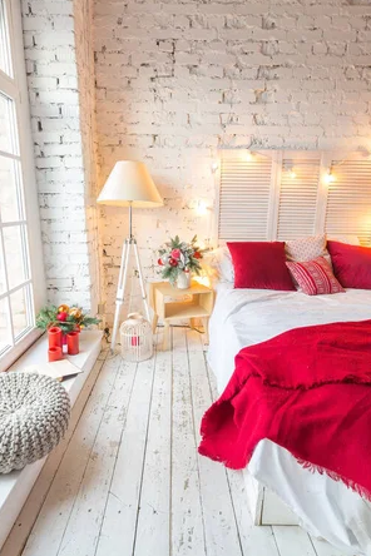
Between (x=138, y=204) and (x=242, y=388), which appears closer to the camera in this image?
(x=242, y=388)

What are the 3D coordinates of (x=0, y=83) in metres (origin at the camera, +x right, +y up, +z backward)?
(-1.06, 1.12, -1.83)

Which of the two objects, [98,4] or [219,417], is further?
[98,4]

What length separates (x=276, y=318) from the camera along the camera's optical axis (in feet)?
6.23

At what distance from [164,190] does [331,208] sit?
153 cm

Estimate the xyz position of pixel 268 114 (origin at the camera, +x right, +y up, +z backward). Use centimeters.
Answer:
(72, 141, -274)

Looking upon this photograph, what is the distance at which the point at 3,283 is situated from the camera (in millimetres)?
1919

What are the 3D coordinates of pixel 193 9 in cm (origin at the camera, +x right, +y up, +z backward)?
(7, 213, -254)

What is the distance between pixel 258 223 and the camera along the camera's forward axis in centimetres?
293

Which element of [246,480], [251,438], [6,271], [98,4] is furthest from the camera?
[98,4]

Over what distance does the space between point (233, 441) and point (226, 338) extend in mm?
625

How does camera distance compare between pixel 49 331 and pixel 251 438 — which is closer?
pixel 251 438

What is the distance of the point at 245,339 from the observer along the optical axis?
1.69m

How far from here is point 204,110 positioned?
272cm

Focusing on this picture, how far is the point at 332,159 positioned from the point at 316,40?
955 millimetres

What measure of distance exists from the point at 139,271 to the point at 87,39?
1790mm

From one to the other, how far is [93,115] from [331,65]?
203 centimetres

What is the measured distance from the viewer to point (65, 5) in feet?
6.62

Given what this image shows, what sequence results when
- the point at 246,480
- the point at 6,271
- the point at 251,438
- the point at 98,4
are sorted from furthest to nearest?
the point at 98,4
the point at 6,271
the point at 246,480
the point at 251,438

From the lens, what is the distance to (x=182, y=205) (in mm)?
2882

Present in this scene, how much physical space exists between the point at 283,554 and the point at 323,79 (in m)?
3.20

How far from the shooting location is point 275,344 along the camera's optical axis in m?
1.53

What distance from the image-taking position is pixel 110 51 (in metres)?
2.58
